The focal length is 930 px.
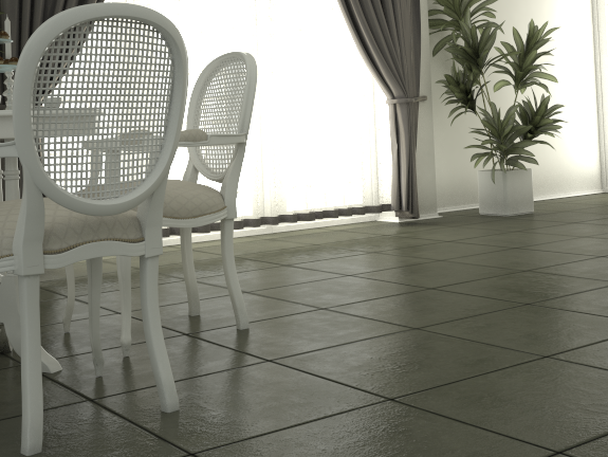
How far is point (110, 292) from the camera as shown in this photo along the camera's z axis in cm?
465

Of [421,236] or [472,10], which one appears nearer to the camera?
[421,236]

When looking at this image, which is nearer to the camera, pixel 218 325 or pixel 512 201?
pixel 218 325

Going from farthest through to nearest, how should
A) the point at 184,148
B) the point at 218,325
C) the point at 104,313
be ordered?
the point at 184,148, the point at 104,313, the point at 218,325

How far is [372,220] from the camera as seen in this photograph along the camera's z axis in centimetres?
742

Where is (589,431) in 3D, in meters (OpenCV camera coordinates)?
(0.66, 0.47, 2.21)

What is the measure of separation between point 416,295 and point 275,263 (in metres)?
1.39

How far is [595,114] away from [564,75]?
0.59 m

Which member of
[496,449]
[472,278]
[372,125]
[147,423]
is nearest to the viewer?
[496,449]

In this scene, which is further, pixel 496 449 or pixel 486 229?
pixel 486 229

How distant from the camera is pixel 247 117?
11.6ft

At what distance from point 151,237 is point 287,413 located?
58 centimetres

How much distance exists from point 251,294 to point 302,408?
1.83 m

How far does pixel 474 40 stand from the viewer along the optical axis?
6.98 meters

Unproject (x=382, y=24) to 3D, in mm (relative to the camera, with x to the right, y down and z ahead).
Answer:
(567, -1482, 6693)

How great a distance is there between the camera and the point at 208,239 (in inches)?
261

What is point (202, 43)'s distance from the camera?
6.13 metres

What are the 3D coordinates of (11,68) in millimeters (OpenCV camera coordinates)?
(-971, -534, 3140)

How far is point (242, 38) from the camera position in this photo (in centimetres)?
637

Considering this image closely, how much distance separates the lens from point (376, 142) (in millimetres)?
6972

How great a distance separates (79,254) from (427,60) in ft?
17.6

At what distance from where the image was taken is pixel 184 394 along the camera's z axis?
109 inches

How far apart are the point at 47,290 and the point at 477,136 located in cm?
443
